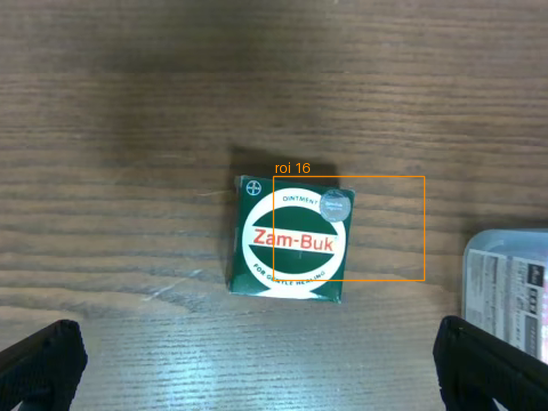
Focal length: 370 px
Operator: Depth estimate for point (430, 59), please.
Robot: From the viewpoint of this photo, point (430, 59) is 24cm away.
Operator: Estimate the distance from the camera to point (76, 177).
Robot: The distance from the camera to point (76, 177) is 21cm.
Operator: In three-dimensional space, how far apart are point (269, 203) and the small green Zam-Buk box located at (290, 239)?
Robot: Taking depth into account, point (269, 203) and the small green Zam-Buk box located at (290, 239) are 2cm apart.
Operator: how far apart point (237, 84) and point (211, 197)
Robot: Going straight from point (237, 84) to point (211, 197) covers 7cm.
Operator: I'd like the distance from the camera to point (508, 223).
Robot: The picture puts point (508, 223) at a depth of 25cm.
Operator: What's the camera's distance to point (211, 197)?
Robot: From the lens, point (211, 197) is about 22cm away.
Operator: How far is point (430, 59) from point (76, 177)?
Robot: The real-world distance between point (430, 59) and point (76, 177) is approximately 23cm.
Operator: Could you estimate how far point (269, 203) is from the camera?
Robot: The camera depth at point (269, 203) is 19cm.
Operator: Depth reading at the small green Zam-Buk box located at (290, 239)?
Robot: The distance from the camera to the small green Zam-Buk box located at (290, 239) is 20cm.
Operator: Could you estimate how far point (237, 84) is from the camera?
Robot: In this image, the depth of point (237, 84) is roughly 22cm.
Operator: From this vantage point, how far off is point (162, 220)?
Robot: Point (162, 220) is at a depth of 21cm.
